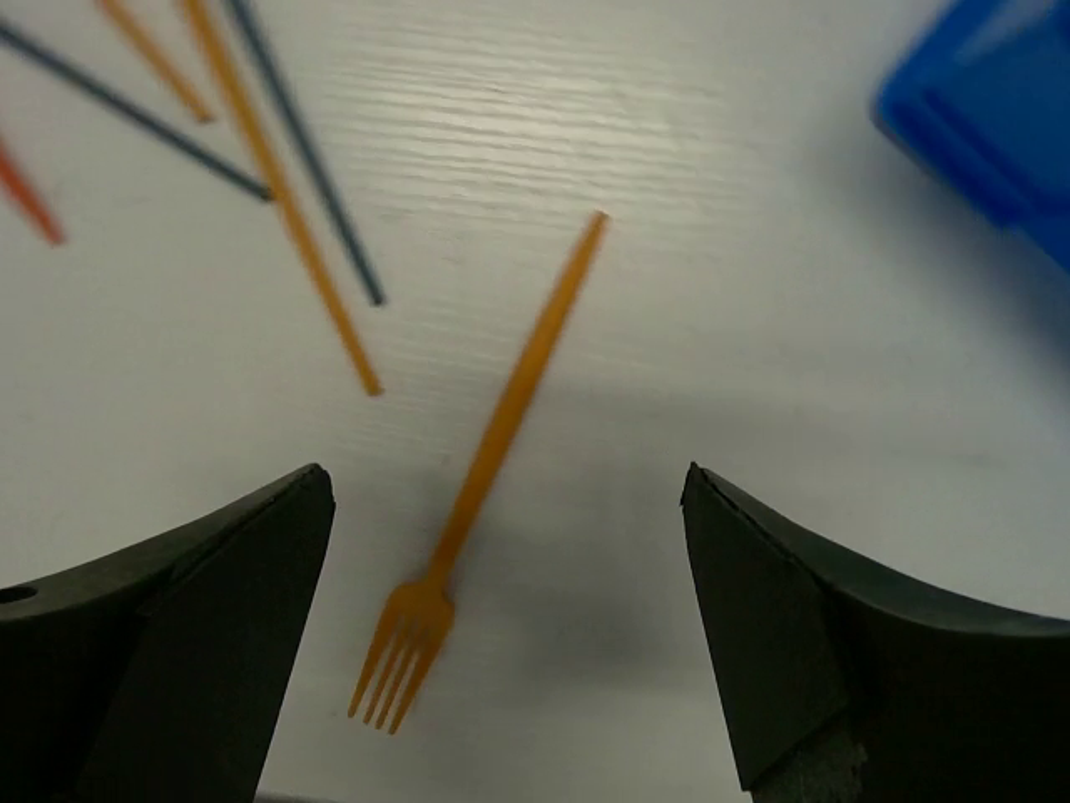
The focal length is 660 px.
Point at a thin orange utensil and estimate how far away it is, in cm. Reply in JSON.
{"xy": [413, 626], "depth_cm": 22.3}
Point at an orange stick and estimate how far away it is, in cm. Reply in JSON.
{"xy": [209, 40], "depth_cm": 18.9}
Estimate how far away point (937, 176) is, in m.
0.193
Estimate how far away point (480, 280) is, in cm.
20.1
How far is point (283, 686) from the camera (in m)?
0.122
